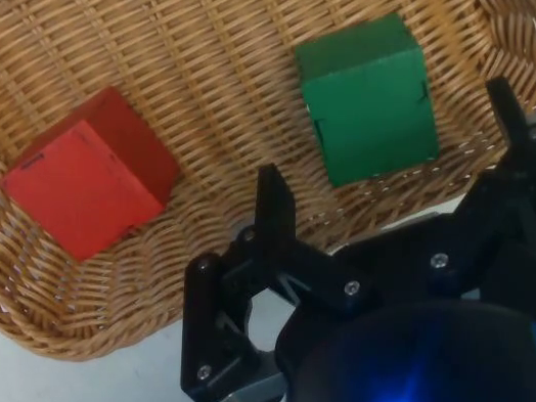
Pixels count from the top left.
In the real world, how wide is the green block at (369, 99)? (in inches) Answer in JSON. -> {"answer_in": 1.9}
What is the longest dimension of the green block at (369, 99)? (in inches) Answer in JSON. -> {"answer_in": 2.7}
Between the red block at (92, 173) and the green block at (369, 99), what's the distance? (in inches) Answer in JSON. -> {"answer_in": 4.6}
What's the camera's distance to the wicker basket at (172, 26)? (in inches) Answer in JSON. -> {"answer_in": 11.3}
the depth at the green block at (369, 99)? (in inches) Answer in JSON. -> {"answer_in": 9.9}
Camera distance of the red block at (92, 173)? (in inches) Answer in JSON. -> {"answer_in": 10.1}
